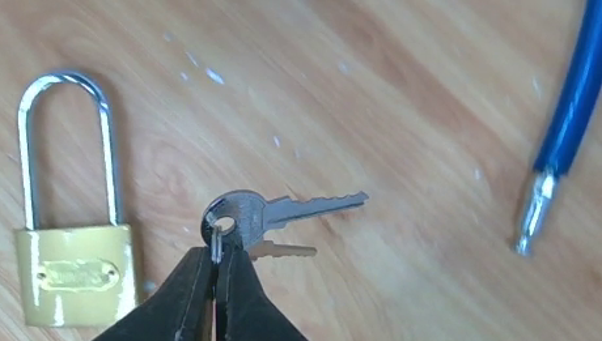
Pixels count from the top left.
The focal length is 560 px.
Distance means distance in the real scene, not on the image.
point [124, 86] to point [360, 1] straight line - 4.2 in
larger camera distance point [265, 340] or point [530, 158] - Point [530, 158]
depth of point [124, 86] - 9.6 in
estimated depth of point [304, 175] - 9.5 in
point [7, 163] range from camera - 9.8 in
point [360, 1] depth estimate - 9.2 in
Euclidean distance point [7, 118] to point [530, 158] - 9.0 in
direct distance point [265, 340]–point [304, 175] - 6.2 in
